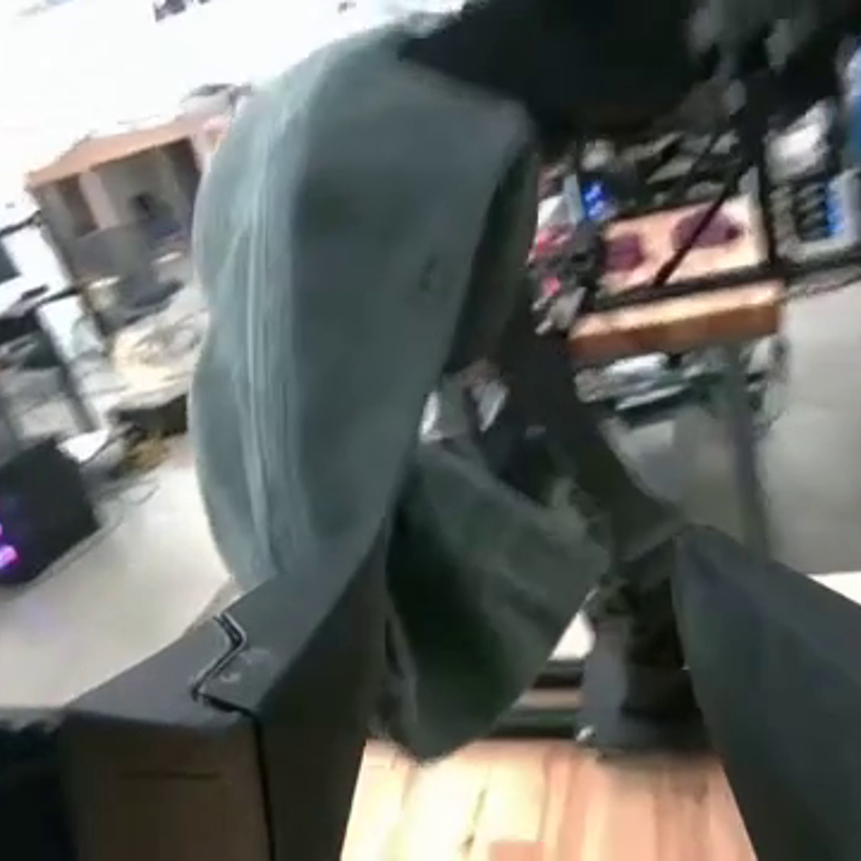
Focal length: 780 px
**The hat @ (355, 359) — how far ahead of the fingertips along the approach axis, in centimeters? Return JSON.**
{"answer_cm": 4.8}

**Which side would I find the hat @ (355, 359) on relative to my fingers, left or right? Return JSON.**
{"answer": "left"}

